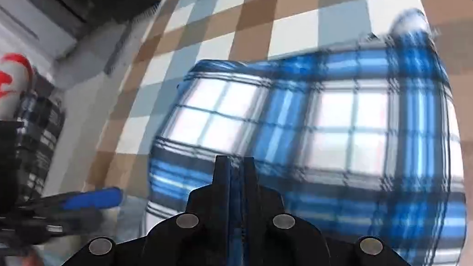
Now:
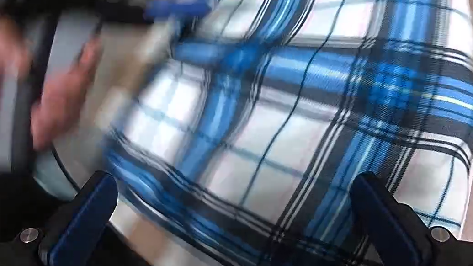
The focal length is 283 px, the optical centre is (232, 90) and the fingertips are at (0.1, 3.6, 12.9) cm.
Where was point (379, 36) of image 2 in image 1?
[396, 174]
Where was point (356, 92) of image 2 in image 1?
[377, 233]
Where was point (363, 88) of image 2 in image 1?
[384, 229]
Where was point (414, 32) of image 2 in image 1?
[424, 167]
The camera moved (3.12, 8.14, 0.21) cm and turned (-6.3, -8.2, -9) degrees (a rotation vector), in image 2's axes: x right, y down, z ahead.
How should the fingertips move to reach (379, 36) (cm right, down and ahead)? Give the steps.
In image 1: (396, 174)
Lens distortion: too large to triangulate
Estimated depth ≈ 13.7 cm
Right of the camera ≈ 8.0 cm
Down from the camera ≈ -2.9 cm
Offset = (right, down, depth) - fingertips = (8.0, -2.9, 13.7) - (0.1, 3.6, 12.9) = (7.9, -6.5, 0.8) cm
If I closed now, would that point be between the fingertips? no
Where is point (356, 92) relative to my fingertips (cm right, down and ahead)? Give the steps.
In image 1: (377, 233)
Lens distortion: too large to triangulate
Estimated depth ≈ 13.2 cm
Right of the camera ≈ 6.2 cm
Down from the camera ≈ 0.1 cm
Offset = (right, down, depth) - fingertips = (6.2, 0.1, 13.2) - (0.1, 3.6, 12.9) = (6.1, -3.5, 0.3) cm
If I closed now, would that point be between the fingertips? no
